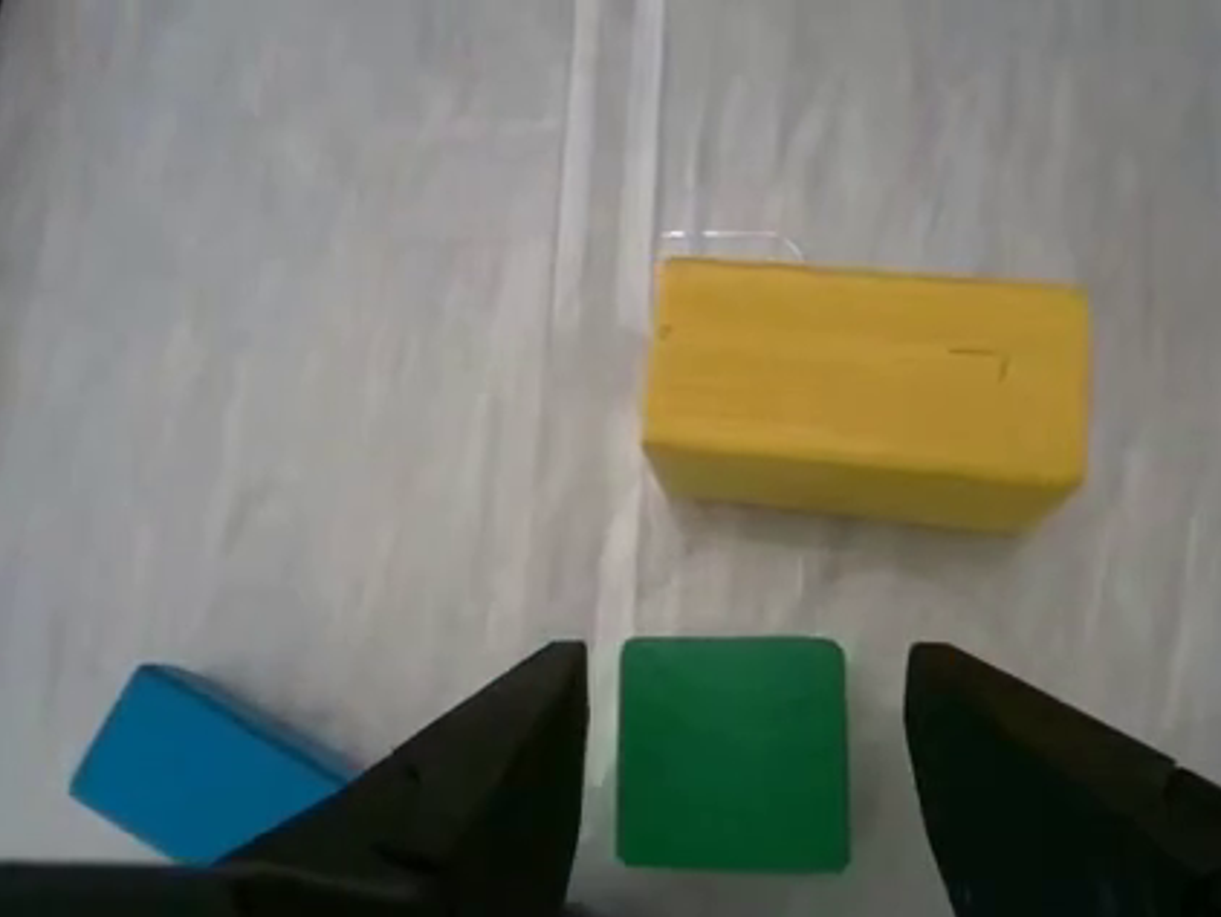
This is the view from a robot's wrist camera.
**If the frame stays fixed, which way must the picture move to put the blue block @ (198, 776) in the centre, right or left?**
right

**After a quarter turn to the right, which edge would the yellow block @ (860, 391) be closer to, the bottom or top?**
bottom

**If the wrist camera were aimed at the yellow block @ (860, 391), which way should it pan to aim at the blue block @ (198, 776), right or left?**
left

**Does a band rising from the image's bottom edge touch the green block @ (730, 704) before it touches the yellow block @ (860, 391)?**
yes

